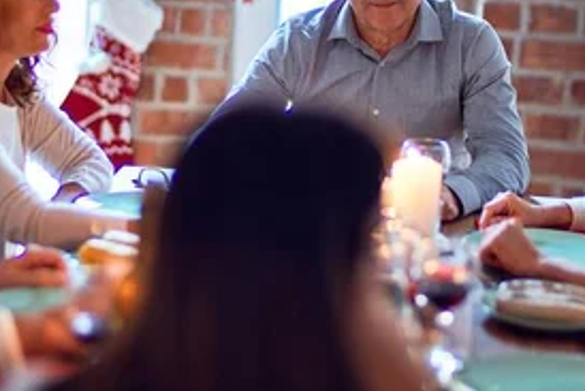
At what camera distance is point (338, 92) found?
3.55 metres

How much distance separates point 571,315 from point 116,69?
2.31 meters

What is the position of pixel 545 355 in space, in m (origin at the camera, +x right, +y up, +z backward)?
(0.32, -0.20, -2.12)

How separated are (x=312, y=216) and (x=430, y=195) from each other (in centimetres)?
138

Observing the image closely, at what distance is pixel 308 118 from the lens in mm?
1257

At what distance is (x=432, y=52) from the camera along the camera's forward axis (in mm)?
3504

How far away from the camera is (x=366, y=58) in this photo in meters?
3.54

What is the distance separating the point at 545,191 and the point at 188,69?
0.99 meters

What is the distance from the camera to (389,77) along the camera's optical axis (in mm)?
3513

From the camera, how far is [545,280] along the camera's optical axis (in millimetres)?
2487

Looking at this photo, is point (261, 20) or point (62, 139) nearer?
point (62, 139)

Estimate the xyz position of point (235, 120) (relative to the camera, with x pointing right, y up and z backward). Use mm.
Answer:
(-42, 55, -1239)

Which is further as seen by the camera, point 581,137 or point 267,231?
point 581,137

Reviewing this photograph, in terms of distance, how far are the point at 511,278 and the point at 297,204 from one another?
1344 millimetres

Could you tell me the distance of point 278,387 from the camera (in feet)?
3.98

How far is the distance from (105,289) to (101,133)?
264cm

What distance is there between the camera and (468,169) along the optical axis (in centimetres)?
328

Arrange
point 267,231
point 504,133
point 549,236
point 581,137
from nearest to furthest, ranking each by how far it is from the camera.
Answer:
point 267,231
point 549,236
point 504,133
point 581,137

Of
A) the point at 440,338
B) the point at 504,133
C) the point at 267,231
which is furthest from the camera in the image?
the point at 504,133

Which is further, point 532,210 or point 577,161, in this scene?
point 577,161

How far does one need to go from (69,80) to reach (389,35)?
4.42 ft

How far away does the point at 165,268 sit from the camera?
4.07 ft

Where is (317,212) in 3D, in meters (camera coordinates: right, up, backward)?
(0.02, -0.01, -1.23)
